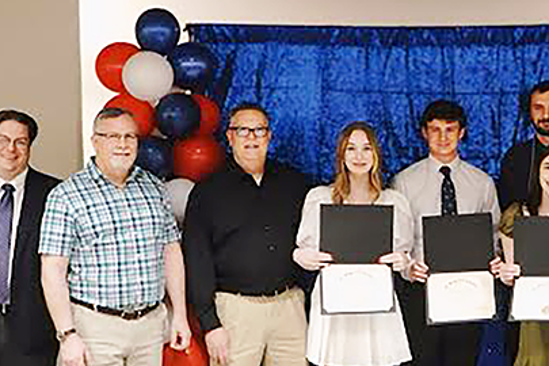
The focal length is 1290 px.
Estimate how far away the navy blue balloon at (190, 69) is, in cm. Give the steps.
Endpoints: (196, 42), (196, 92)
Actual size ~ 20.8 cm
Size in the image = 92 - 42 = 50 px
Distance from the camera = focal length * actual size / size in the image = 1290 * 20.8 / 50 = 536.6 cm
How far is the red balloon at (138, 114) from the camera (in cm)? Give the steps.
Endpoints: (111, 97), (154, 130)
Actual size ~ 22.1 cm
Size in the image = sqrt((154 - 111)**2 + (130 - 97)**2) = 54 px
Distance from the camera = focal length * actual size / size in the image = 1290 * 22.1 / 54 = 527.9 cm
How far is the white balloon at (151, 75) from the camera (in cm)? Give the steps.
Endpoints: (149, 51), (149, 103)
Actual size ~ 21.5 cm
Size in the image = 103 - 51 = 52 px
Distance from the camera = focal length * actual size / size in the image = 1290 * 21.5 / 52 = 533.4 cm
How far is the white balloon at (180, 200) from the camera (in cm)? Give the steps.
Endpoints: (193, 181), (179, 223)
Actual size ~ 18.3 cm
Size in the image = sqrt((193 - 179)**2 + (223 - 181)**2) = 44 px
Distance from the camera = focal length * actual size / size in the image = 1290 * 18.3 / 44 = 536.5 cm
